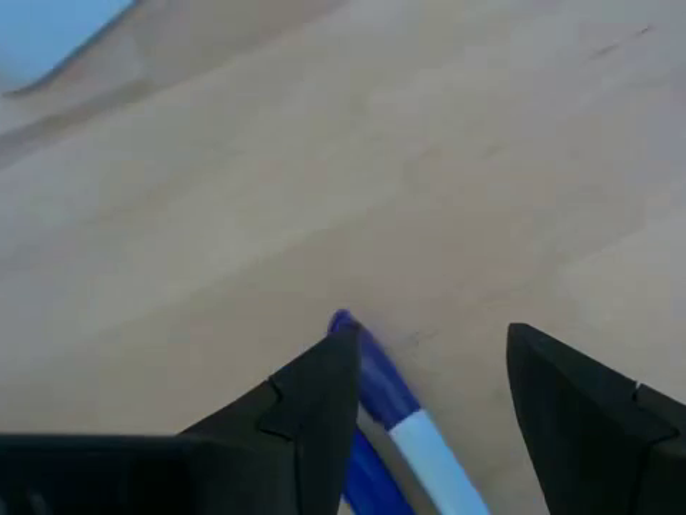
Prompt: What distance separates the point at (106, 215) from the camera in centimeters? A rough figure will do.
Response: It's about 19 cm away.

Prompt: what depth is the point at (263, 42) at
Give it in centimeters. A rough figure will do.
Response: I'd say 20 cm.

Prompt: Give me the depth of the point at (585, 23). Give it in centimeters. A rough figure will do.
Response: Its depth is about 17 cm.

